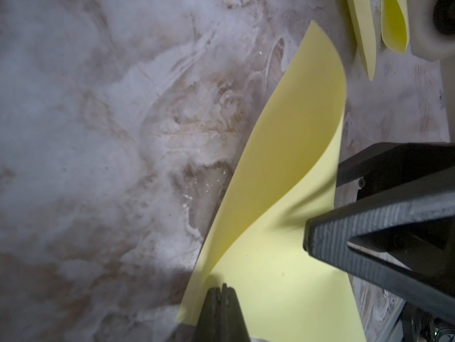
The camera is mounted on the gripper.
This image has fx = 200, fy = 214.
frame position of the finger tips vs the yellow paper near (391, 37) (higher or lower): Lower
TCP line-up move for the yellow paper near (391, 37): Right by 8 in, up by 5 in
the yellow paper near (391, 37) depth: 9 in
